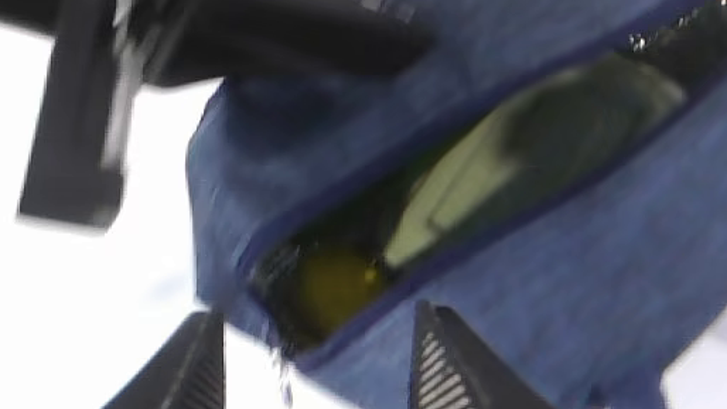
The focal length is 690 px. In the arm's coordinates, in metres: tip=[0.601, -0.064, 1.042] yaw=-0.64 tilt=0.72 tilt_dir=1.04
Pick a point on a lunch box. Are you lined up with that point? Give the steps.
Lunch box: pixel (461, 183)
Going straight down, the gripper lands at: (351, 391)
Error right in the picture ≈ 0.036 m
Error up in the picture ≈ 0.048 m
Picture right, in the arm's axes = (cos(yaw), sin(yaw)) = (cos(-0.64), sin(-0.64)) = (0.802, -0.597)
Picture up, in the arm's axes = (-sin(yaw), cos(yaw)) = (0.597, 0.802)
Move = error right × picture right + error up × picture up = 0.036 × (0.802, -0.597) + 0.048 × (0.597, 0.802) = (0.058, 0.017) m
Goal = tip + move = (0.601, -0.064) + (0.058, 0.017) = (0.659, -0.047) m
Distance to move = √(0.058² + 0.017²) = 0.060 m
Lined up (within 0.02 m)? 0.060 ≥ 0.02, so no
